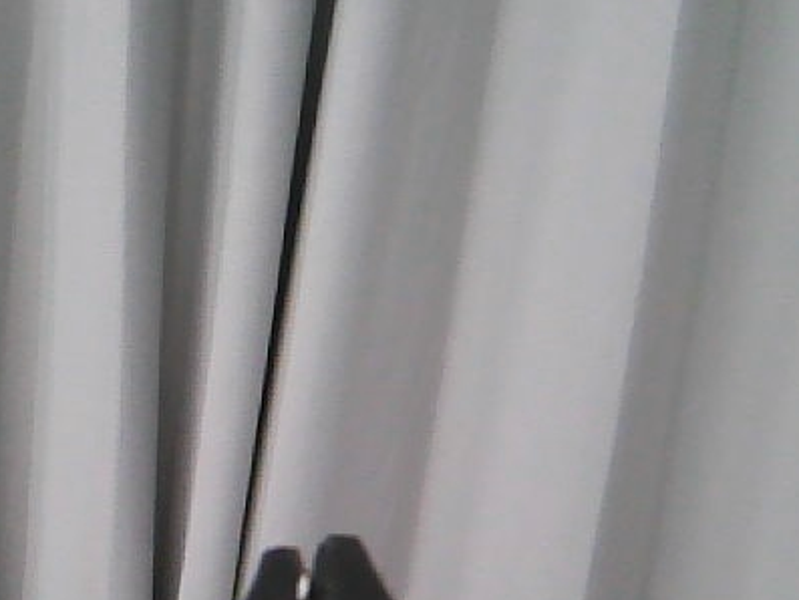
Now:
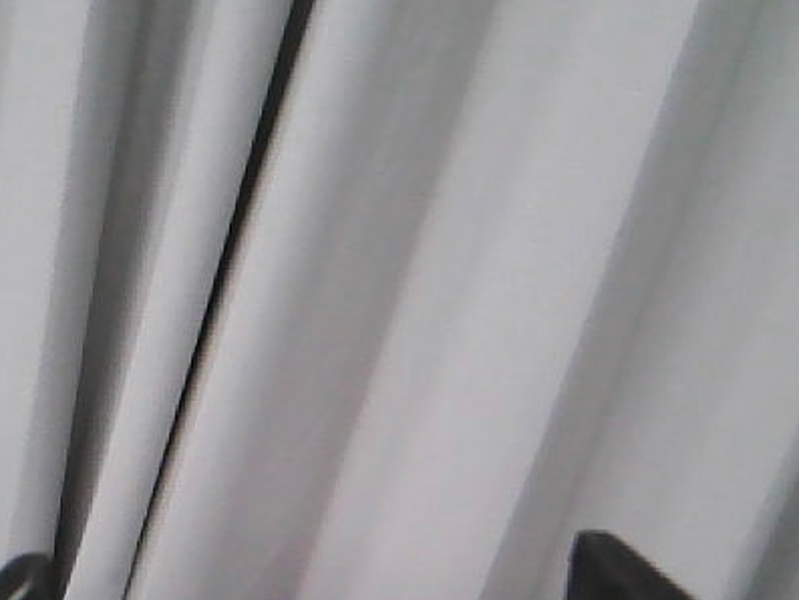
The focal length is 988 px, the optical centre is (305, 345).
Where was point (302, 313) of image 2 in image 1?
[360, 336]
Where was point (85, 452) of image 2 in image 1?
[170, 510]
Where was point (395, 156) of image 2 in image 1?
[425, 175]
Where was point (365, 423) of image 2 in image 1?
[438, 443]
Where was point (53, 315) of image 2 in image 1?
[124, 369]
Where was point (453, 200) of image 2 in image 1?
[487, 208]
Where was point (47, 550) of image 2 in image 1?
out of view
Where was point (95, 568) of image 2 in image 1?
out of view
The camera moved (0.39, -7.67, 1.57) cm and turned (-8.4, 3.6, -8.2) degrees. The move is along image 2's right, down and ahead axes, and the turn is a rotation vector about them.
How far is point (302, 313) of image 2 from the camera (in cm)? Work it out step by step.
Match in image 1: (360, 336)
Lens distortion: small
Without the rotation = (360, 336) rotated by (8.4, -3.6, 8.2) degrees = (309, 194)
Disparity in y = 194 − 313 = -119 px
Pixels from centre = 194 − 345 = -151 px
Depth = (focal length × move down − pixels from centre × move ahead) / disparity = (988 × (-7.67) − (-151) × 1.57) / (-119) = (-7577.96 − (-237.07)) / (-119) = -7340.89 / (-119) = 61.7 cm
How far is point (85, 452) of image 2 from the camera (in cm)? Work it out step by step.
Match in image 1: (170, 510)
Lens distortion: small
Without the rotation = (170, 510) rotated by (8.4, -3.6, 8.2) degrees = (96, 340)
Disparity in y = 340 − 452 = -112 px
Pixels from centre = 340 − 345 = -5 px
Depth = (focal length × move down − pixels from centre × move ahead) / disparity = (988 × (-7.67) − (-5) × 1.57) / (-112) = (-7577.96 − (-7.85)) / (-112) = -7570.11 / (-112) = 67.6 cm
